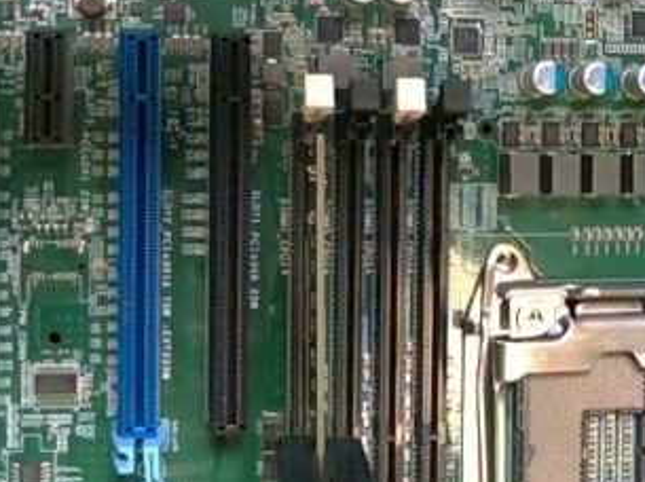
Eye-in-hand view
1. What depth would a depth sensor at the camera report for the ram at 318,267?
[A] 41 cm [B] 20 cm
[B] 20 cm
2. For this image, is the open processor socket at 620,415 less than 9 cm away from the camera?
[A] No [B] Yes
[A] No
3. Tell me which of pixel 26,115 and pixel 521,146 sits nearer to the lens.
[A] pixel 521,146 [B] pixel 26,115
[B] pixel 26,115
